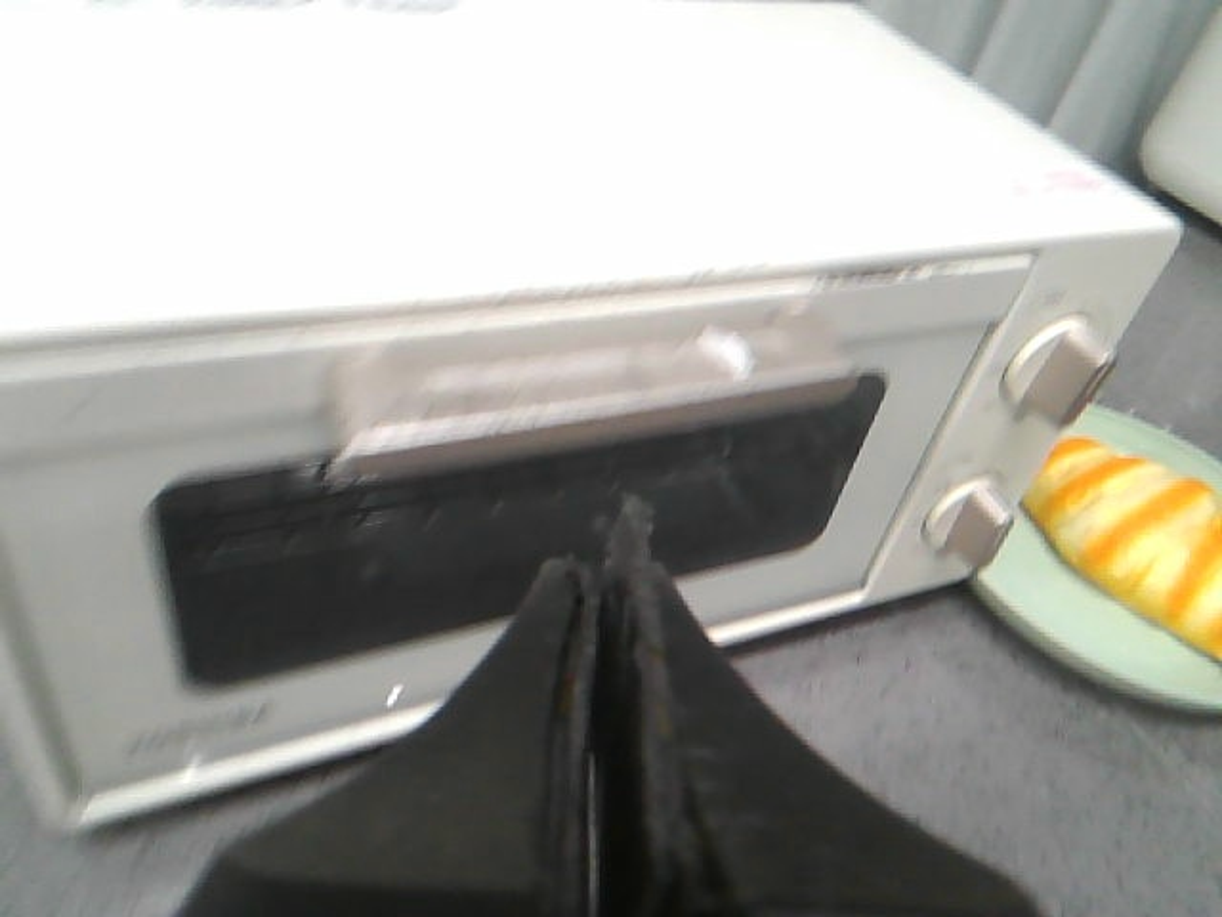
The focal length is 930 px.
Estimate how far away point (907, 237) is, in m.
0.26
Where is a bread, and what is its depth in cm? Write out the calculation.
Position in the image: (1135, 524)
Opposite edges: (1112, 594), (1182, 476)
Apparent size = sqrt((1182 - 1112)**2 + (594 - 476)**2) = 137 px
Actual size ~ 6.8 cm
Distance from the camera = focal length * actual size / apparent size = 930 * 6.8 / 137 = 46.2 cm
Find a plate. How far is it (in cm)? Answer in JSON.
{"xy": [1075, 621], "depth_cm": 43.3}
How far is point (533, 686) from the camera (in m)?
0.09
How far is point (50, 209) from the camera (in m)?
0.21
